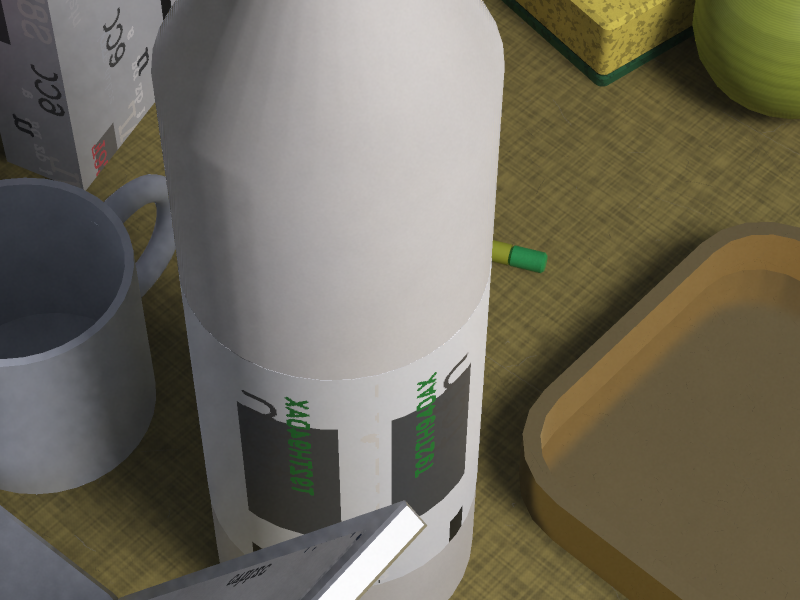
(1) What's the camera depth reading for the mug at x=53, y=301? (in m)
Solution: 0.717 metres from the camera.
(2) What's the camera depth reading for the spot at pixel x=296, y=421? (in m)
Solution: 0.539 metres from the camera.
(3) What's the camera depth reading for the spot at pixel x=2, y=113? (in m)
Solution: 0.747 metres from the camera.
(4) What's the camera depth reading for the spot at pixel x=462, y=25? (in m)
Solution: 0.466 metres from the camera.
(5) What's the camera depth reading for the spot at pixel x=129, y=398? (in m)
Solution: 0.669 metres from the camera.
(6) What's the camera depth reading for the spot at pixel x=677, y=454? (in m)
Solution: 0.688 metres from the camera.
